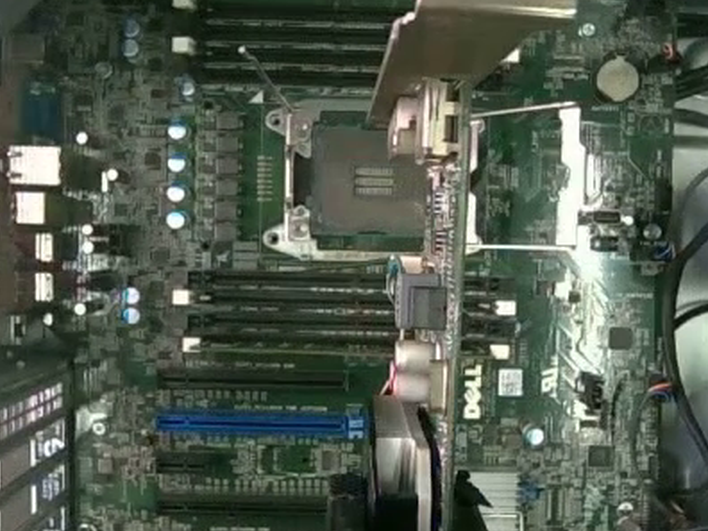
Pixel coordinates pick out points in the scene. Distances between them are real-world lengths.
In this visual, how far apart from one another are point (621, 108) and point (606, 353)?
0.384 feet

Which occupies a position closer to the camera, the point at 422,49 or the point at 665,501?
the point at 422,49

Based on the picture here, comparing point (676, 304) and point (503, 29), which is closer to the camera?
point (503, 29)

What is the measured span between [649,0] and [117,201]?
26.8 centimetres

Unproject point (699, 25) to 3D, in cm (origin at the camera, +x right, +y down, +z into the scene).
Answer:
(17.0, -11.8, 34.1)

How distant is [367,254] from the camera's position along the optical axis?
1.099 ft

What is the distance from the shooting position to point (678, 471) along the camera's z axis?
1.120ft

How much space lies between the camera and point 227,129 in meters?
0.333

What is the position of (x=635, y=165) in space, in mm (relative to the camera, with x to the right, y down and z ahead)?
(134, -48, 333)

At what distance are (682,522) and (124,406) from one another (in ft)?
0.906

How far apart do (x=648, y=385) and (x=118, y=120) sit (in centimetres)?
28.3

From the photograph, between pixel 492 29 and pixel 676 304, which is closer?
pixel 492 29

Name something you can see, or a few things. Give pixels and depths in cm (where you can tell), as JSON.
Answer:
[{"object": "processor socket", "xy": [345, 185], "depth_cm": 33.3}, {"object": "gpu", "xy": [422, 328]}]

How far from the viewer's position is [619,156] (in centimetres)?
33.2

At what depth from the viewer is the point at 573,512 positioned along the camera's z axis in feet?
1.108

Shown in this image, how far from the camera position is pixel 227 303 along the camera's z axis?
13.20 inches

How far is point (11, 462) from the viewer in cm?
28.1

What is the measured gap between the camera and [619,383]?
33.6 centimetres
